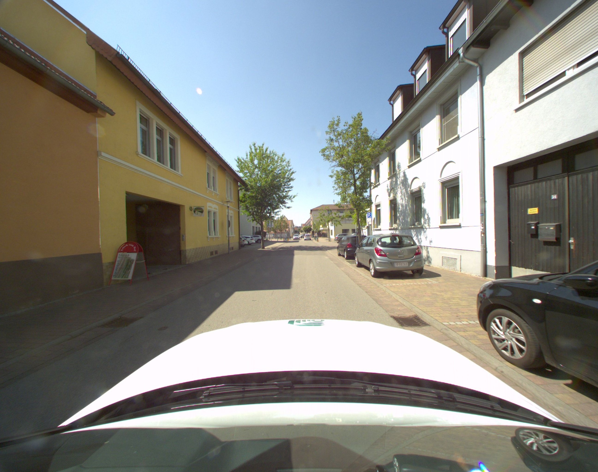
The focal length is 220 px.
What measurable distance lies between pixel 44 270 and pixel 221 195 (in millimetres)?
14186

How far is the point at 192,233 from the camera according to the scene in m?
13.3

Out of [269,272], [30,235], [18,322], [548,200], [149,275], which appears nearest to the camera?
[18,322]

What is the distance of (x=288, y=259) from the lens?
14.5m

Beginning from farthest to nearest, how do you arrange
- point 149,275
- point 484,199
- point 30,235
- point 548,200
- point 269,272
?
1. point 269,272
2. point 149,275
3. point 484,199
4. point 548,200
5. point 30,235

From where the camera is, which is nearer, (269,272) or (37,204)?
(37,204)

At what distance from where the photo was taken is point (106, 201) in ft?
23.9

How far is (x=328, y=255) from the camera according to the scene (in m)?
16.9

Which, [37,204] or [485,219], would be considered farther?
[485,219]

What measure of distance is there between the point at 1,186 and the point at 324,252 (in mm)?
16780

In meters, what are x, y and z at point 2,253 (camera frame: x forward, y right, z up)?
(4.65, -6.24, -0.38)

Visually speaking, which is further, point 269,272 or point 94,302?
point 269,272

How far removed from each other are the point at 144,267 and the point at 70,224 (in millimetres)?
2456

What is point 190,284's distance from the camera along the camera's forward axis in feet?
28.5

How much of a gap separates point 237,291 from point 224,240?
43.0ft

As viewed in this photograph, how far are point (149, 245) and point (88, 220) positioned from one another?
6.28 m

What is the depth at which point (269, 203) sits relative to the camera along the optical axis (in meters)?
24.5

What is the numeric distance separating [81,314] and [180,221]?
306 inches

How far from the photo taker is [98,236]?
690 cm

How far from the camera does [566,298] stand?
6.94 ft

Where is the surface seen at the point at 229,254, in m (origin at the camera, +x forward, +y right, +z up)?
(19.51, -6.44, -1.71)

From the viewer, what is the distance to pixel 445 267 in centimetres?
880

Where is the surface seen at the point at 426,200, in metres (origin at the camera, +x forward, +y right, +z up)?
(10.13, 5.58, 1.53)
